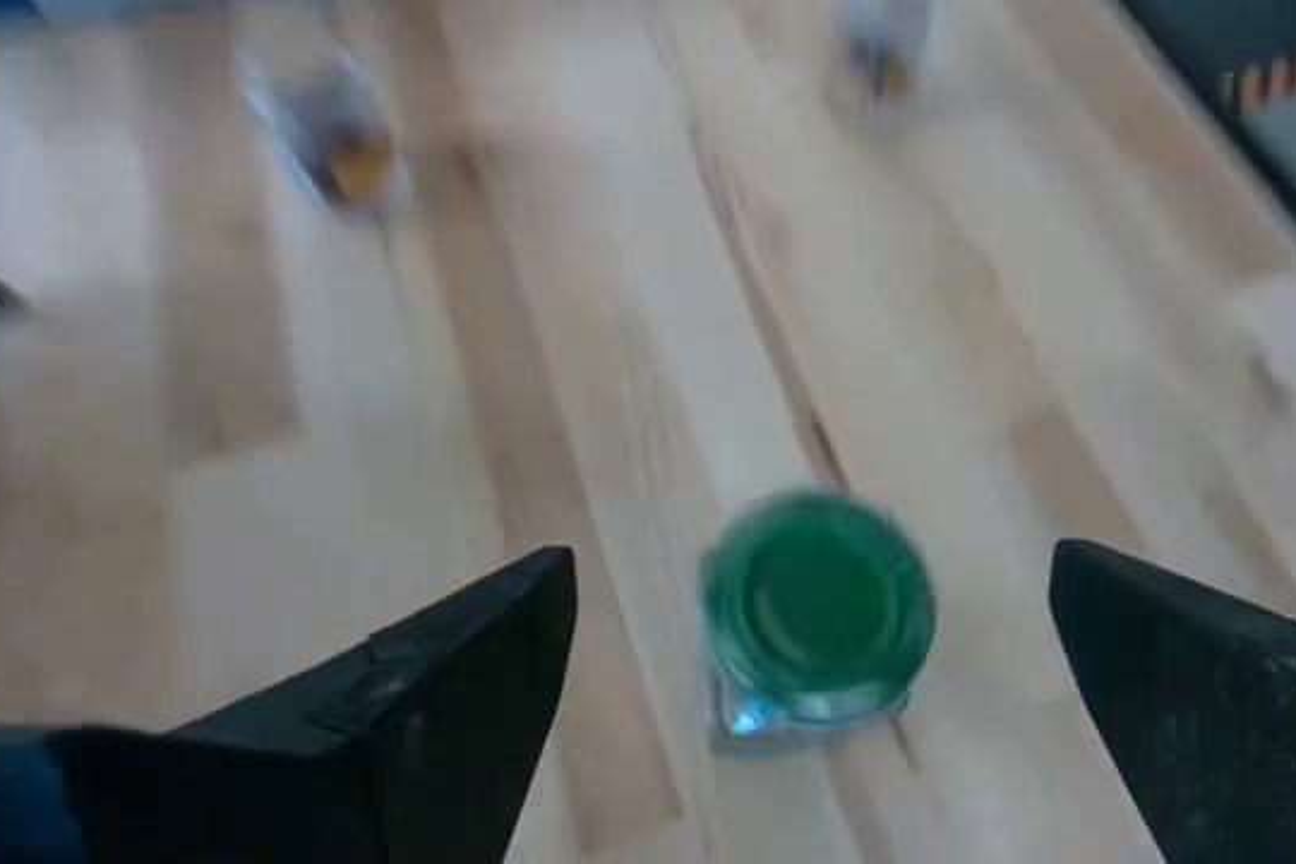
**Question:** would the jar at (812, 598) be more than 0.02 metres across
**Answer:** Yes

